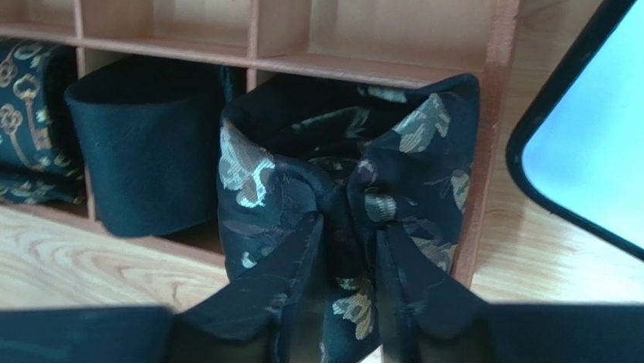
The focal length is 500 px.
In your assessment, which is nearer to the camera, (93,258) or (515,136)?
(515,136)

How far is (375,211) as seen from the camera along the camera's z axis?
0.132 metres

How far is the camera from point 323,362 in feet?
0.475

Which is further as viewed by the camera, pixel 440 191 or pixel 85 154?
pixel 85 154

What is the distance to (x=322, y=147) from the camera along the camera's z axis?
15.9 cm

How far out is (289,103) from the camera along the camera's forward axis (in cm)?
17.6

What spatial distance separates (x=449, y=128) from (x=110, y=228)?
144mm

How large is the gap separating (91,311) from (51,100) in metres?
0.199

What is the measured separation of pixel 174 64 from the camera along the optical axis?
0.213 meters

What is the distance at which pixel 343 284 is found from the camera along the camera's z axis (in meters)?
0.138

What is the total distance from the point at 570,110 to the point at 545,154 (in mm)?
18

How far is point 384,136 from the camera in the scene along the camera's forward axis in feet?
0.431

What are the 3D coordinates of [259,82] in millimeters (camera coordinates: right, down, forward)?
(-22, -36, 182)

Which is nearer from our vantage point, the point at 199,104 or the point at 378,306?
the point at 378,306

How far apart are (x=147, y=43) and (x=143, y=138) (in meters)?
0.043

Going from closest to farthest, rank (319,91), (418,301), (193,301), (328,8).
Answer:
(418,301) → (319,91) → (328,8) → (193,301)

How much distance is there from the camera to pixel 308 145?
160mm

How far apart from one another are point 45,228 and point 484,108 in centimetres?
29.1

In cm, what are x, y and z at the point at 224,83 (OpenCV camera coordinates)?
(-3.8, -3.9, 19.8)

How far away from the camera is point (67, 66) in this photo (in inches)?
8.34

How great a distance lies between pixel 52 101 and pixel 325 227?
14.0cm

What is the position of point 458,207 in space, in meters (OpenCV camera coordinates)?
(0.041, 0.008, 0.147)

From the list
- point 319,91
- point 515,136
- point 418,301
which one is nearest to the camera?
point 418,301
